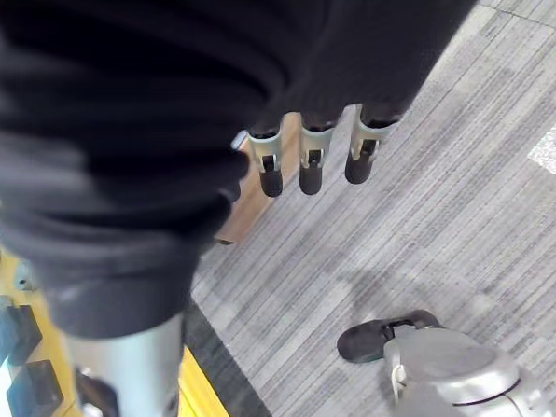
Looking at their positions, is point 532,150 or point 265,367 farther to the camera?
point 265,367

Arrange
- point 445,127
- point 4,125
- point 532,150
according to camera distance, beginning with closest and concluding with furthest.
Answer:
point 4,125, point 532,150, point 445,127

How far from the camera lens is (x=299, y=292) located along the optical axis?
2.048ft

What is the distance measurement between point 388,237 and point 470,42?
0.40 m

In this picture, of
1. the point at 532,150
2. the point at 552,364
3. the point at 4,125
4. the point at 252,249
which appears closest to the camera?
the point at 4,125

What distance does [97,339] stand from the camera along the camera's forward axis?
0.06 meters

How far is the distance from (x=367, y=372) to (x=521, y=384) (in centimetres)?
36.9

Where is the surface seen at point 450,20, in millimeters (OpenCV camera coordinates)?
(40, -44, 75)

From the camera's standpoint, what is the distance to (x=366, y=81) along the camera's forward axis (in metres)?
0.09

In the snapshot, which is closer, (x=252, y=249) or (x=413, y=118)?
(x=413, y=118)

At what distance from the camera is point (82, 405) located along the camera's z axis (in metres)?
0.07

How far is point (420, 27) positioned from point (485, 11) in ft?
2.35

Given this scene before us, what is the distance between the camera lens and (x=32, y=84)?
0.129ft

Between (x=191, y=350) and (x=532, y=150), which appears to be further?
(x=191, y=350)

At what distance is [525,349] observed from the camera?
1.550 ft

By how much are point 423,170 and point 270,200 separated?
31.9 cm

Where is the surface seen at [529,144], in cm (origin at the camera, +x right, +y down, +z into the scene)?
(41.6, -10.5, 52.9)

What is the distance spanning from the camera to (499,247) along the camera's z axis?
51.5 cm

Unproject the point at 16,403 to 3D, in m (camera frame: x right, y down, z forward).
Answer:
(-0.518, 0.386, 0.521)

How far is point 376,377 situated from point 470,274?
0.802ft

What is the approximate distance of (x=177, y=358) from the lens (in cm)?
7.3

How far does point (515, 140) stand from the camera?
53.9cm

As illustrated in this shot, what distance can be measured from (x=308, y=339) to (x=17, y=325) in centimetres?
63.2
